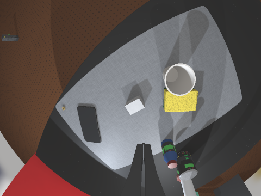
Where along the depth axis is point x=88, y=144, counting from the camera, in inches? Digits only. 17.5
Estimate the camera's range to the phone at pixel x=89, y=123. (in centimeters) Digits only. 39.8
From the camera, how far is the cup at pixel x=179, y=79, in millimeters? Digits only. 302
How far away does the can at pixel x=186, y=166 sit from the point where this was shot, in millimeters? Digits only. 326
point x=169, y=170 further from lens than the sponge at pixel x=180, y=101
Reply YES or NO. YES
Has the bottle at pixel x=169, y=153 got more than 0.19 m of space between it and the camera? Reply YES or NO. YES
